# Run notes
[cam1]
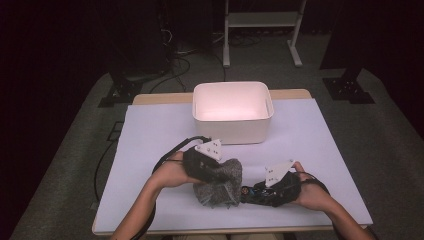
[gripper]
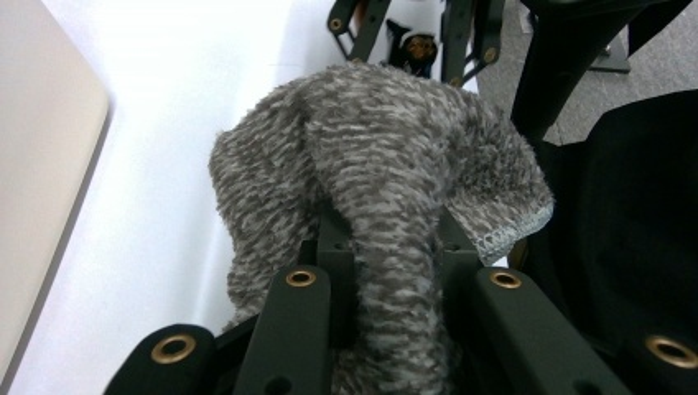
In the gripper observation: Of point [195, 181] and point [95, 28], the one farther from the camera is point [95, 28].
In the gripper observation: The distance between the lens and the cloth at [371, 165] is 8.5 centimeters.
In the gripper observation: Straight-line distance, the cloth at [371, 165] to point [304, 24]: 27.3 centimeters.
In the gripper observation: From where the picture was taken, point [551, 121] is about 50.4 centimeters away.
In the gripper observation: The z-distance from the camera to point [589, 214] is 31.2 centimeters.
